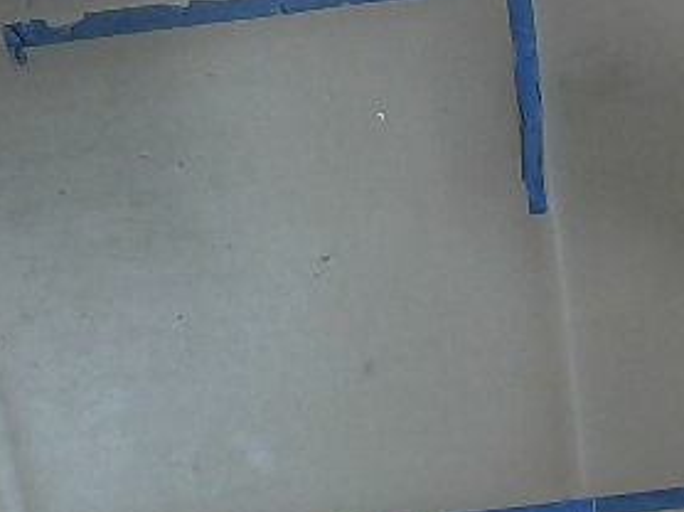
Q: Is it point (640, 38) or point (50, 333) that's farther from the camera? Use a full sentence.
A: In this photo, of point (640, 38) and point (50, 333), the more distant one is point (50, 333).
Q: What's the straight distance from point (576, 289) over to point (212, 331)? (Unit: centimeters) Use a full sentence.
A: The direct distance between point (576, 289) and point (212, 331) works out to 15.6 cm.
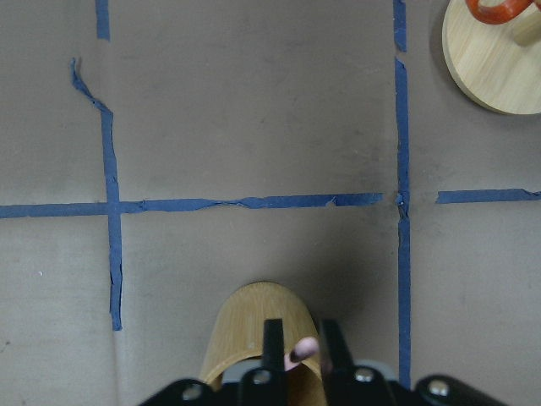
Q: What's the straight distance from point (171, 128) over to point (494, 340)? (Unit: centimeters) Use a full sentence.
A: The direct distance between point (171, 128) and point (494, 340) works out to 32.1 cm.
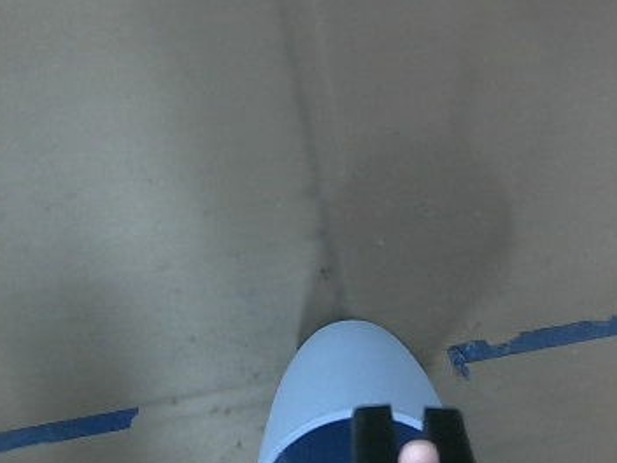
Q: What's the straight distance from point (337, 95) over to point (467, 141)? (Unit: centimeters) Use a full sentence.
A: The direct distance between point (337, 95) and point (467, 141) works out to 6.0 cm.
